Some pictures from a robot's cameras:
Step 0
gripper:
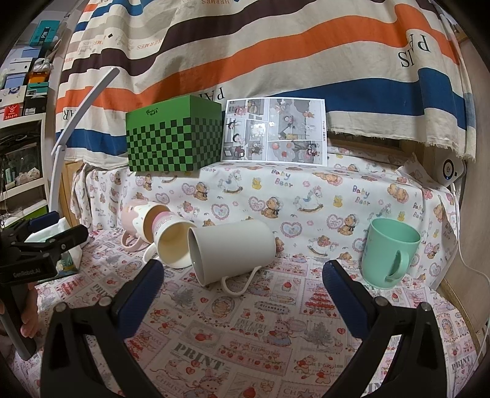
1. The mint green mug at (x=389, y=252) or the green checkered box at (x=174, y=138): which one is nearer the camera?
mint green mug
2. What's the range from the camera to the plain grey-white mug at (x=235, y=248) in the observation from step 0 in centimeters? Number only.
23.6
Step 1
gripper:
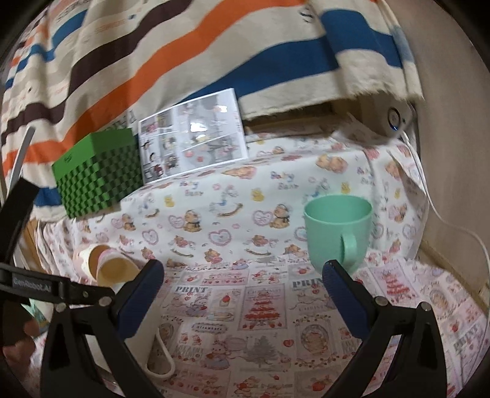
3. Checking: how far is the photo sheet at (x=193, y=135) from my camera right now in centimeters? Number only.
34.2
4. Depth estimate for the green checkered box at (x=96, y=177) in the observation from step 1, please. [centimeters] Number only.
24.0
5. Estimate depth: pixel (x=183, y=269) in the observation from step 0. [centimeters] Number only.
27.7
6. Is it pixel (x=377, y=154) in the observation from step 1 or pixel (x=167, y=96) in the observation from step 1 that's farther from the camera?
pixel (x=167, y=96) in the observation from step 1
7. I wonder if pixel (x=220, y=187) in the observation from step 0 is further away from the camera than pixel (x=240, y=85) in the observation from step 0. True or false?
false
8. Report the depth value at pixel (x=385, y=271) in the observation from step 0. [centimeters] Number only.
19.7
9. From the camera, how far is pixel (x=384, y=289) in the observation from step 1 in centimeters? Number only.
16.6
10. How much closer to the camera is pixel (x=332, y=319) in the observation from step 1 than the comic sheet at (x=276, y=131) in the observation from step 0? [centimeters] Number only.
21.1
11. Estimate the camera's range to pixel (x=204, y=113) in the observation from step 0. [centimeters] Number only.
31.3
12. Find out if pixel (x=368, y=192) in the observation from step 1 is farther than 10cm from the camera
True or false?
true
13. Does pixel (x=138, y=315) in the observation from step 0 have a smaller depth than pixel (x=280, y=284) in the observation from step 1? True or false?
true
